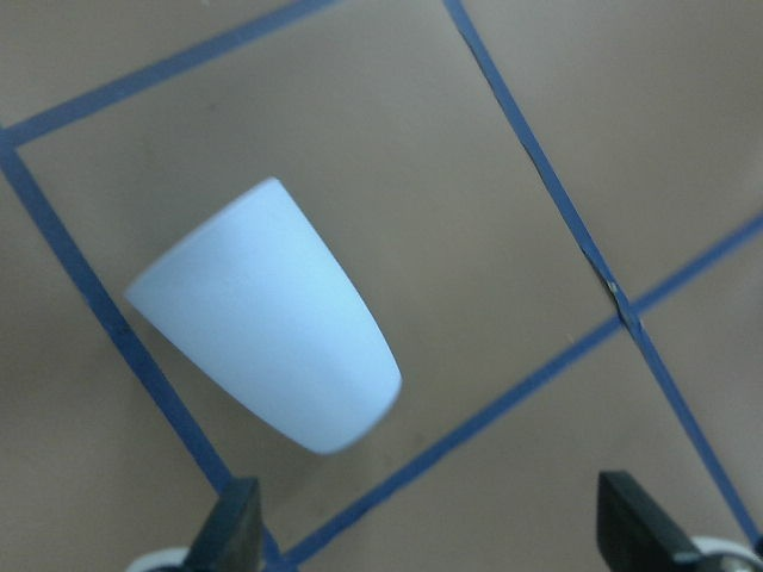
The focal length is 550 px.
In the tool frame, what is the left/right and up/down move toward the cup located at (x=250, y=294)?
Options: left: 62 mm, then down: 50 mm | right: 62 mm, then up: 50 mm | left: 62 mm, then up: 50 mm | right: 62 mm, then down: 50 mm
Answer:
left: 62 mm, then up: 50 mm
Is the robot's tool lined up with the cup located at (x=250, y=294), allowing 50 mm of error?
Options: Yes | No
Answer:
No
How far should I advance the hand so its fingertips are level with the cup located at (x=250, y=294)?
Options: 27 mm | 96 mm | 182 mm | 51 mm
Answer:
51 mm
